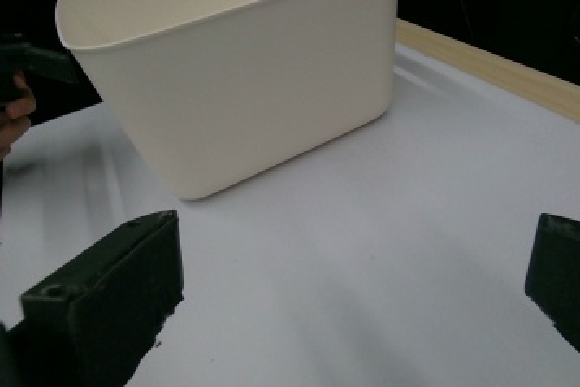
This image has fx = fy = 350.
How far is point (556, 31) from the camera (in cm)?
113.2
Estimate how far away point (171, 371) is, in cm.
21.9
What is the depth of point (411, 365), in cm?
19.9
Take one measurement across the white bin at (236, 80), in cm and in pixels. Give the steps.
True size ≈ 24.1 cm
Edges: (103, 99), (389, 99)
Size in the image = 389 - 103 = 286 px
